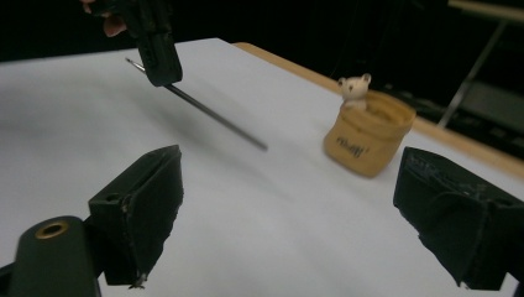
Input: How far should the jaws open to grab the little tan holder (centimetres)? Tell me briefly.
Output: Approximately 7.1 centimeters.
Input: Taking depth into account, what's the distance between the tiny white bear at (354, 84) and the little tan holder at (365, 136) (centimetres)? Tell me briefly.
Output: Around 5.6 centimeters, point to point.
